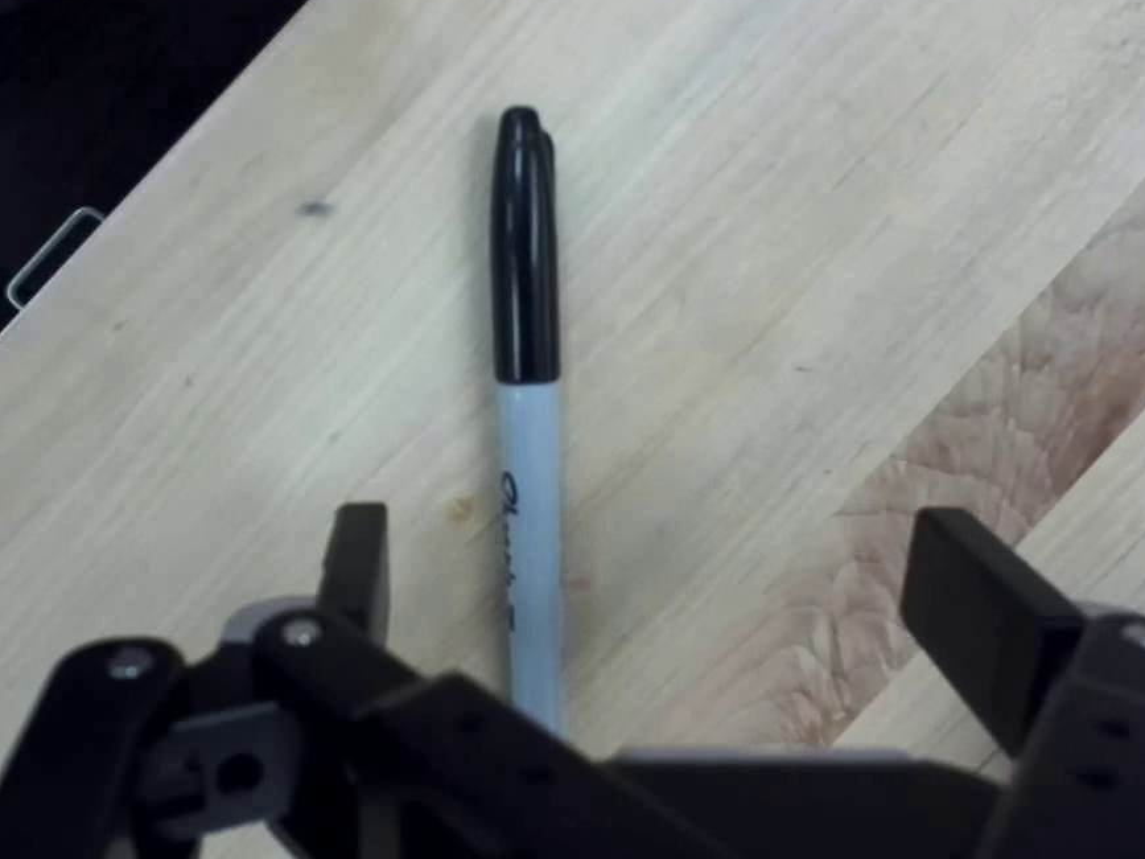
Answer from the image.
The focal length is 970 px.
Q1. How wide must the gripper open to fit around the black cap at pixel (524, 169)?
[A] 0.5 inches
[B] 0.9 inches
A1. [A]

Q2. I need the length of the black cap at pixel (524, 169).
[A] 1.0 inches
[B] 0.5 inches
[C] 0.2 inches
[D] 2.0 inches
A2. [D]

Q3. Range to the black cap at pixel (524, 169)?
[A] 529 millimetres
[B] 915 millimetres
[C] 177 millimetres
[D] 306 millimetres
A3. [C]

